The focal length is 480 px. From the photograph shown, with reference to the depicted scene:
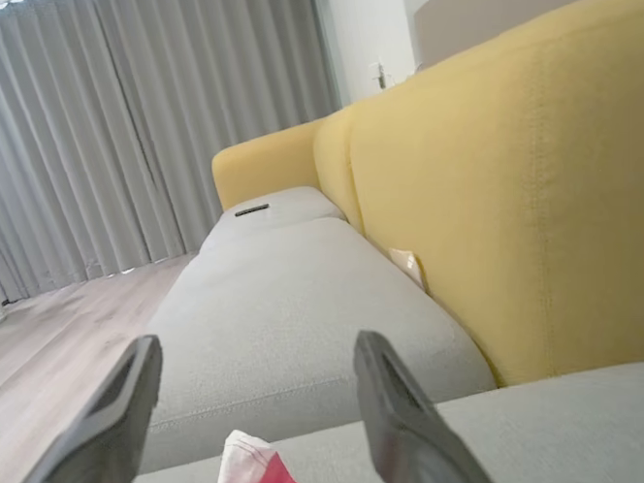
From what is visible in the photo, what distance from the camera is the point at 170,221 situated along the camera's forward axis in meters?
3.736

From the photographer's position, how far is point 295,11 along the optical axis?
3.592 m

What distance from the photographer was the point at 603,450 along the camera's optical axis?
33.4 cm

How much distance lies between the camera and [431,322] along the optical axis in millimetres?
678

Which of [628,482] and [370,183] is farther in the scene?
[370,183]

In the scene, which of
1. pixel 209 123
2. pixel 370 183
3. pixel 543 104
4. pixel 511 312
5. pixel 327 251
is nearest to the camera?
pixel 543 104

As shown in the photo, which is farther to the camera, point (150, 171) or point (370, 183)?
point (150, 171)

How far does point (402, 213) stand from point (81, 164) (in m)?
3.309

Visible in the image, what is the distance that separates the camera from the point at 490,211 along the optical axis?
0.585 metres

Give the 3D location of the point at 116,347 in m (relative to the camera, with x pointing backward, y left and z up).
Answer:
(-1.938, 0.885, -0.453)

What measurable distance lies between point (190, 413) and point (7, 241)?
3858mm

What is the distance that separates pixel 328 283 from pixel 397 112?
0.360 m

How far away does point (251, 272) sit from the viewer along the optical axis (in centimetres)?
106.5

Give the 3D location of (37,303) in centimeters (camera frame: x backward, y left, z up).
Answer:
(-338.9, 218.2, -45.3)

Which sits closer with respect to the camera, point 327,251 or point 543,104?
point 543,104

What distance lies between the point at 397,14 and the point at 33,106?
9.574ft

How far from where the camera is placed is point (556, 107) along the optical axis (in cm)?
50.3

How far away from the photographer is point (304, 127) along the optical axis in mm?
2904

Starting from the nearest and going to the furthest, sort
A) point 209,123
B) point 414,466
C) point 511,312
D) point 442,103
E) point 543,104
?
point 414,466, point 543,104, point 511,312, point 442,103, point 209,123

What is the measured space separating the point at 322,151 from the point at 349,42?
80.6 cm

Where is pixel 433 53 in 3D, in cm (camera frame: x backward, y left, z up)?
(-164.6, -33.7, 57.7)

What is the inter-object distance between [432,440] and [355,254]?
100.0 centimetres

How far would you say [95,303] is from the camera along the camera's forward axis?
2885 millimetres
